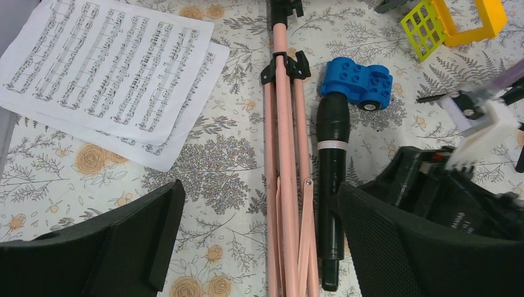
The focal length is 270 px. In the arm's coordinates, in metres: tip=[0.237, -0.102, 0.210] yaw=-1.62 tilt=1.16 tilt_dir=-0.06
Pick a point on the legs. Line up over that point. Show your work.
Legs: at (287, 185)
Spot straight below the gripper: (260, 210)
Gap right in the image ≈ 0.030 m
Gap up in the image ≈ 0.024 m
Image right, in the arm's axes = (cos(yaw), sin(yaw)) = (cos(-1.62), sin(-1.62)) = (-0.049, -0.999)
Image up, in the arm's axes = (-sin(yaw), cos(yaw)) = (0.999, -0.049)
Move = gap right · image right + gap up · image up = 0.030 · (-0.049, -0.999) + 0.024 · (0.999, -0.049) = (0.023, -0.031) m
Target = tip + move = (0.237, -0.102) + (0.023, -0.031) = (0.260, -0.133) m
Distance to move = √(0.023² + (-0.031)²) = 0.039 m
Lined up already (within 0.02 m)? 0.039 ≥ 0.02, so no
